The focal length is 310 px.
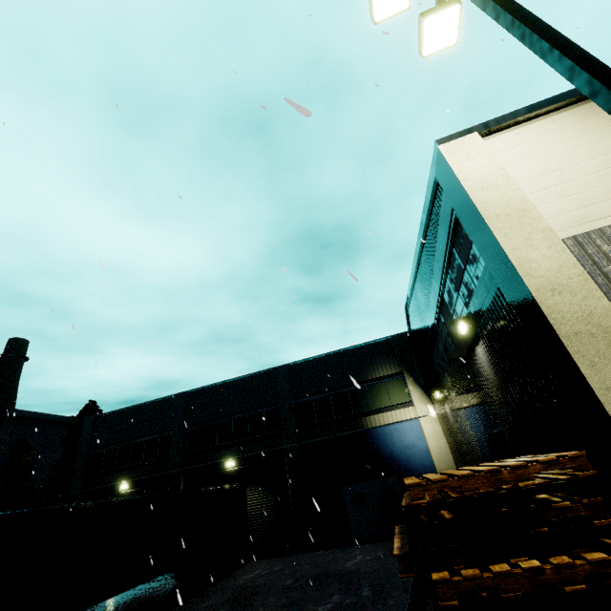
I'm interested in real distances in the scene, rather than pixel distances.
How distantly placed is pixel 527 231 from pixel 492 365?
3.52m

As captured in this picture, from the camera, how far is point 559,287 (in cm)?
393

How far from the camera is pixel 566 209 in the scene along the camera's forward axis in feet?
15.0

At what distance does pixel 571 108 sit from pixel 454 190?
95.9 inches

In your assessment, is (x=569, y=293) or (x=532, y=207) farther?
(x=532, y=207)

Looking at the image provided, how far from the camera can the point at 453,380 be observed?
436 inches

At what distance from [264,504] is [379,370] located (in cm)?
1026

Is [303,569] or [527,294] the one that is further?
[303,569]

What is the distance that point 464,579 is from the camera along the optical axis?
3133mm

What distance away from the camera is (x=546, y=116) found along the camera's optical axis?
5.42m

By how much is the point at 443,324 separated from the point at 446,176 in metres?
6.37

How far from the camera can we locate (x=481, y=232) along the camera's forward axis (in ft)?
16.1

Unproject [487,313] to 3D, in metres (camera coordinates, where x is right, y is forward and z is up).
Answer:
(3.68, 6.18, -0.16)

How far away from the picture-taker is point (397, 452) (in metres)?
16.6

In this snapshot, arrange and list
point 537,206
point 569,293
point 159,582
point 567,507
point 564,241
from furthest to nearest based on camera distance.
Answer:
point 159,582
point 537,206
point 564,241
point 569,293
point 567,507

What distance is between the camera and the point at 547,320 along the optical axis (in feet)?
12.6

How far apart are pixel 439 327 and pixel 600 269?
25.1ft

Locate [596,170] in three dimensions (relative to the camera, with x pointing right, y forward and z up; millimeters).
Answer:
(4472, 4699, 2078)

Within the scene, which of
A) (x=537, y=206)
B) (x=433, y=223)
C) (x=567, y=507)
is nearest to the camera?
(x=567, y=507)

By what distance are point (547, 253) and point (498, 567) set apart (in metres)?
3.80

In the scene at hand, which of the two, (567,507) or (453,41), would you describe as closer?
(567,507)

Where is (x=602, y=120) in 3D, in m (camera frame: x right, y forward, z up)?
(4.92, 5.05, 3.05)

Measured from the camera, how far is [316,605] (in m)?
8.72
